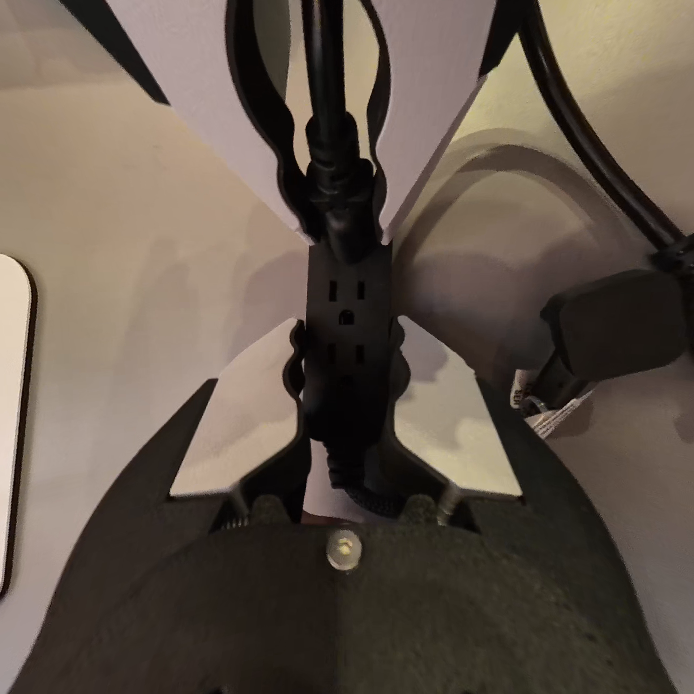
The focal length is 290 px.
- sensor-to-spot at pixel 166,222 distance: 17.4 cm.
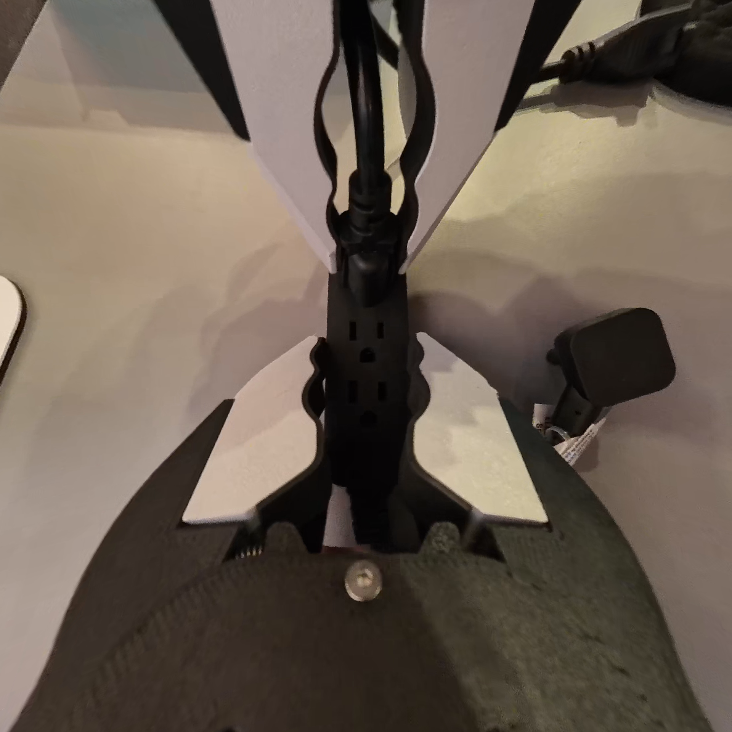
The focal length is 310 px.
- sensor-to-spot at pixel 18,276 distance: 18.1 cm.
